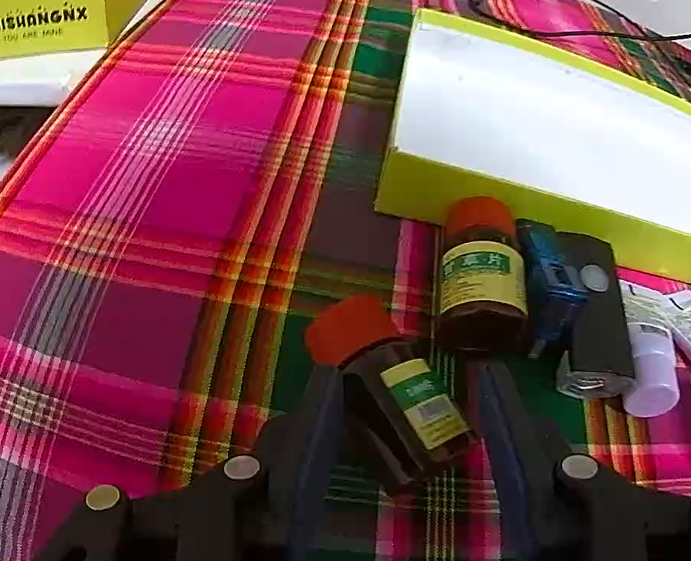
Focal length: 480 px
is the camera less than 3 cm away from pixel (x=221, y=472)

no

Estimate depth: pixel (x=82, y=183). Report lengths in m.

Approximately 0.190 m.

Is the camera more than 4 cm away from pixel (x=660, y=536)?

yes

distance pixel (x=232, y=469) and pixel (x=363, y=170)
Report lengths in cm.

Roughly 16.3 cm in a straight line.

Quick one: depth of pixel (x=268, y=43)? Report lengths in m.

The depth is 0.271 m.

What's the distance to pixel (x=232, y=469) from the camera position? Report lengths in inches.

It's about 3.1 in away.

